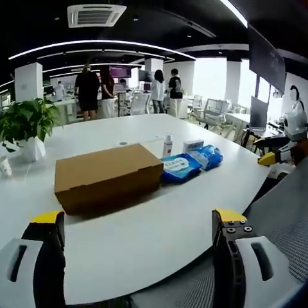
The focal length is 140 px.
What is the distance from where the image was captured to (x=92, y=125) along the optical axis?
3.144ft

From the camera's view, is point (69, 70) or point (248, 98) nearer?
point (248, 98)

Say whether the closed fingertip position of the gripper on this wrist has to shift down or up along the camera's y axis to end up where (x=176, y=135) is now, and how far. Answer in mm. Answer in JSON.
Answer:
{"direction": "up", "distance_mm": 165}

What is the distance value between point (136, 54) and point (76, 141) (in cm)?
680.9

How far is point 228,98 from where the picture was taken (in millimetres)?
4536

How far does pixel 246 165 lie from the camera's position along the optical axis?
57.9 cm

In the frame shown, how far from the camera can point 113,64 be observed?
5.720 metres

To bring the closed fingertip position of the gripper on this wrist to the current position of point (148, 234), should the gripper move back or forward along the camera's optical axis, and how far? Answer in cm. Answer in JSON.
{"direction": "forward", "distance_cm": 15.2}

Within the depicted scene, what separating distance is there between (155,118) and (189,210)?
3.186 ft

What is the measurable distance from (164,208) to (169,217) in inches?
1.37

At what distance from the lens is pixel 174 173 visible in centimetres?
44.9

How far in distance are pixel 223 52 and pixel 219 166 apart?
5.676 meters

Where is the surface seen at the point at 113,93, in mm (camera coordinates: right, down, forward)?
(-881, -1342, 2710)

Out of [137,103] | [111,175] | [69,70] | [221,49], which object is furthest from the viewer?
[69,70]

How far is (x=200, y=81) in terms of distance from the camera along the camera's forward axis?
520.6 cm

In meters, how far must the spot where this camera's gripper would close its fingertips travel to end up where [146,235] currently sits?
0.204

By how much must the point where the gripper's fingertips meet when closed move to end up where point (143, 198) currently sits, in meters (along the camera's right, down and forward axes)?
(-0.013, 0.079, 0.257)

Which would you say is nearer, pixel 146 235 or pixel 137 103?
pixel 146 235

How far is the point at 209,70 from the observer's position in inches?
185.05

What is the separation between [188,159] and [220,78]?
5677 mm

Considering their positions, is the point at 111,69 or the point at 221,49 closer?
the point at 111,69

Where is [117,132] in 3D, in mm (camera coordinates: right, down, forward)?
(-230, -138, 838)

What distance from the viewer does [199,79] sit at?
17.206ft

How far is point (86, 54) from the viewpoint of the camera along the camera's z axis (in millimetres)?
4158

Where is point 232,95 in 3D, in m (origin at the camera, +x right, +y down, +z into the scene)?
(3.140, -2.262, 4.341)

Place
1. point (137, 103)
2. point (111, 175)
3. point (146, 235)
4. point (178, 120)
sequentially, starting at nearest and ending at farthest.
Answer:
point (146, 235)
point (111, 175)
point (178, 120)
point (137, 103)

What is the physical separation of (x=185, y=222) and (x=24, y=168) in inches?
27.17
